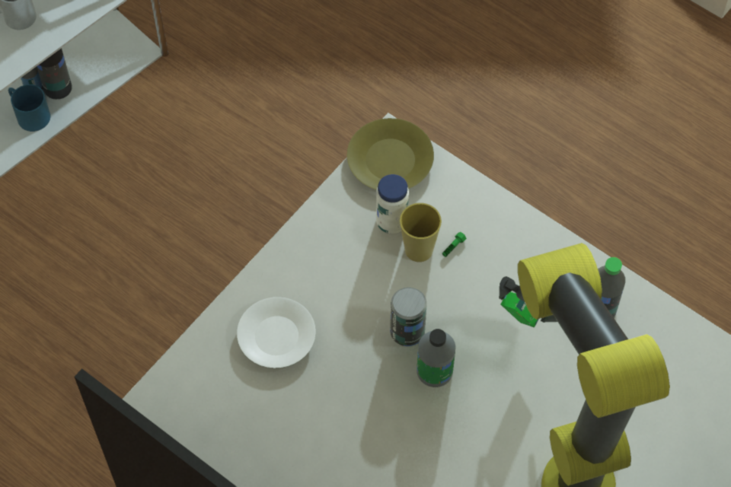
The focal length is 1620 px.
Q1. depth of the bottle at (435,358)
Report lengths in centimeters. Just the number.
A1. 291

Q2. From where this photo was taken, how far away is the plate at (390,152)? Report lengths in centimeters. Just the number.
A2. 325

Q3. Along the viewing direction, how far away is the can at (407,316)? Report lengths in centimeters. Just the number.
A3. 294

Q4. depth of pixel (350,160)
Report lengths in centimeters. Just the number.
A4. 323

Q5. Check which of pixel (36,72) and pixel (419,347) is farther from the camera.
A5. pixel (36,72)

